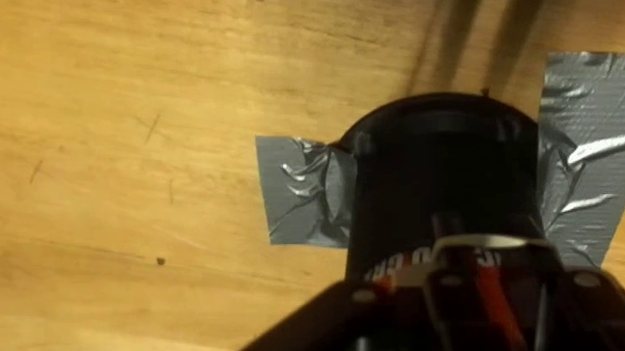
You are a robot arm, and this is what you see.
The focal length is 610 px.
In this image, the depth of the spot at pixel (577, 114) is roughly 233 mm.
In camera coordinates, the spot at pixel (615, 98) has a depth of 226 mm.
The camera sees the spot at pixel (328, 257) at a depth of 312 mm.
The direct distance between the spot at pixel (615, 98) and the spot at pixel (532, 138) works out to 35 mm.
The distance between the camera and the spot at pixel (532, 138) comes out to 241 mm.
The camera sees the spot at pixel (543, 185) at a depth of 258 mm.
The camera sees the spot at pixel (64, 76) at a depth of 256 mm.
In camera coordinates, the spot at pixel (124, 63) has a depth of 247 mm.
